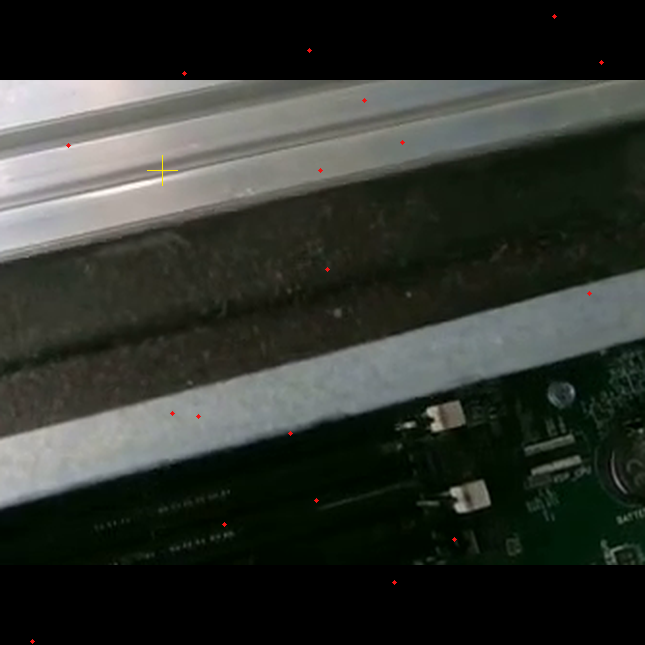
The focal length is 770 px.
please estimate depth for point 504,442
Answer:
219 millimeters
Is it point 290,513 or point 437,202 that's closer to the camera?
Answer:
point 437,202
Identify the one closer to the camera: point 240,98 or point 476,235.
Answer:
point 476,235
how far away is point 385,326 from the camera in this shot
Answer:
64 millimeters
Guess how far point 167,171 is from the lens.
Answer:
239 millimeters
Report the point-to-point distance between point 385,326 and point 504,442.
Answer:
165 millimeters
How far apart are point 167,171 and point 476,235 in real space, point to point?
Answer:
189 millimeters
